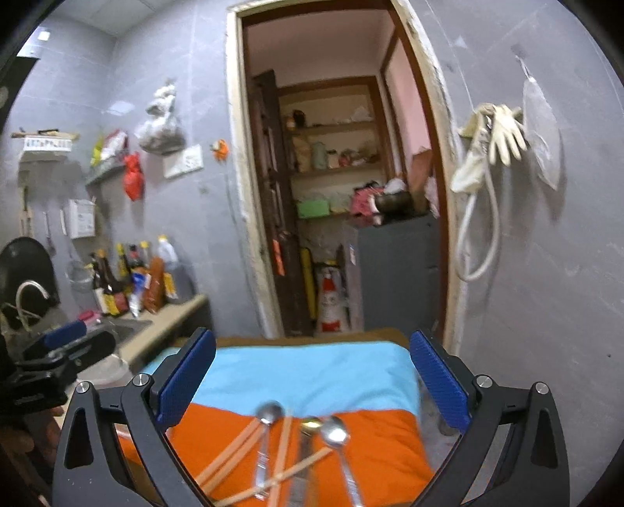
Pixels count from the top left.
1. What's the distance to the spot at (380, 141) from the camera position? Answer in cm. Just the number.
176.6
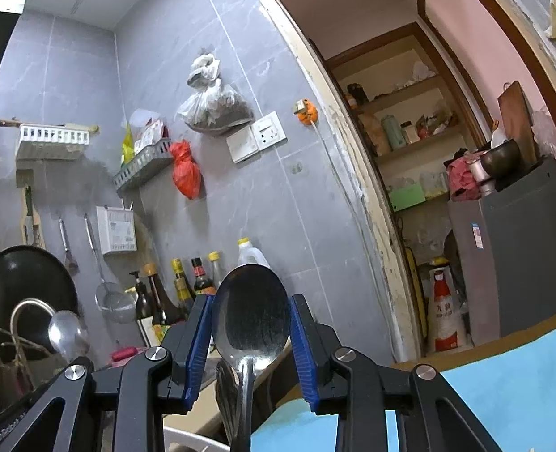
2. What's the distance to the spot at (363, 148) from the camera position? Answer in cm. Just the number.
66.0
